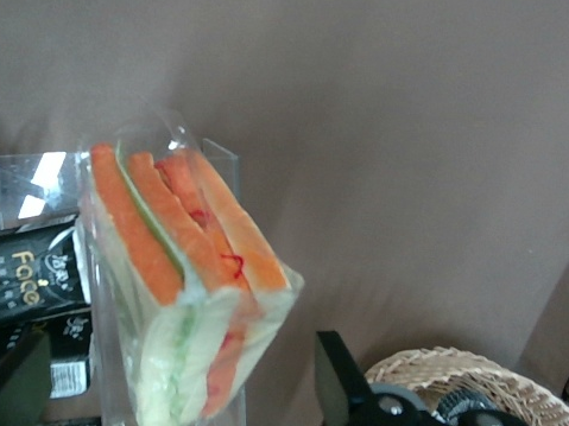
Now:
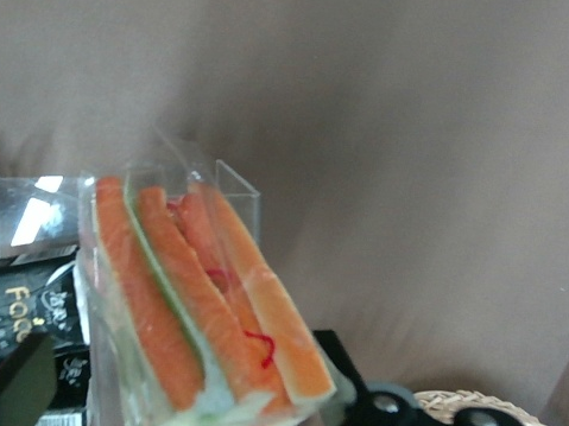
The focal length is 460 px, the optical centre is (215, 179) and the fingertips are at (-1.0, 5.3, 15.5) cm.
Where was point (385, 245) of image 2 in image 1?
[363, 217]
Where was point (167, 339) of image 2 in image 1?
[154, 258]
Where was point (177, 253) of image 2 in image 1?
[163, 198]
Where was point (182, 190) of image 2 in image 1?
[168, 154]
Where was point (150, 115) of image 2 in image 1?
[139, 99]
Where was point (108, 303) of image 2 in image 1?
[104, 240]
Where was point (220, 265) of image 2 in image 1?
[200, 208]
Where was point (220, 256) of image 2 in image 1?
[200, 202]
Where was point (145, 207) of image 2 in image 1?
[135, 165]
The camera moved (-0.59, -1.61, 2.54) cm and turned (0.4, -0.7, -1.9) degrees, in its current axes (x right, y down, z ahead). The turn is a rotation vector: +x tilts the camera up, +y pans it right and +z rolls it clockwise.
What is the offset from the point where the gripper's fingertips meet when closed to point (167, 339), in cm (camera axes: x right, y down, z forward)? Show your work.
Same point in image 1: (154, 258)
Lens distortion: small
Without the rotation = (154, 258) rotated by (-0.4, 0.7, 1.9) degrees = (157, 259)
Shift in y = 259 - 339 = -80 px
Pixels from centre = 259 - 179 = 80 px
Depth = (focal length * move down - pixels from centre * move ahead) / shift = (460 * (-1.61) - 80 * 2.54) / (-80) = (-740.6 - 203.2) / (-80) = -943.8 / (-80) = 11.8 cm
Right of the camera = (x - centre x) * depth / focal length = (167 - 215) * 11.8 / 460 = -1.2 cm
Down from the camera = (y - centre y) * depth / focal length = (339 - 179) * 11.8 / 460 = 4.1 cm
Offset = (right, down, depth) - fingertips = (-1.2, 4.1, 11.8) - (-1.0, 5.3, 15.5) = (-0.2, -1.2, -3.7) cm
Would the fingertips close on that exact spot? maybe
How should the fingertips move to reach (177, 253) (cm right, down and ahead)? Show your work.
Same point in image 1: (163, 198)
Lens distortion: small
Without the rotation = (163, 198) rotated by (-0.4, 0.7, 1.9) degrees = (168, 200)
Shift in y = 200 - 253 = -53 px
Pixels from centre = 200 - 179 = 21 px
Depth = (focal length * move down - pixels from centre * move ahead) / shift = (460 * (-1.61) - 21 * 2.54) / (-53) = (-740.6 - 53.34) / (-53) = -793.94 / (-53) = 15.0 cm
Right of the camera = (x - centre x) * depth / focal length = (177 - 215) * 15.0 / 460 = -1.2 cm
Down from the camera = (y - centre y) * depth / focal length = (253 - 179) * 15.0 / 460 = 2.4 cm
Offset = (right, down, depth) - fingertips = (-1.2, 2.4, 15.0) - (-1.0, 5.3, 15.5) = (-0.2, -2.9, -0.5) cm
Would the fingertips close on that exact spot? no
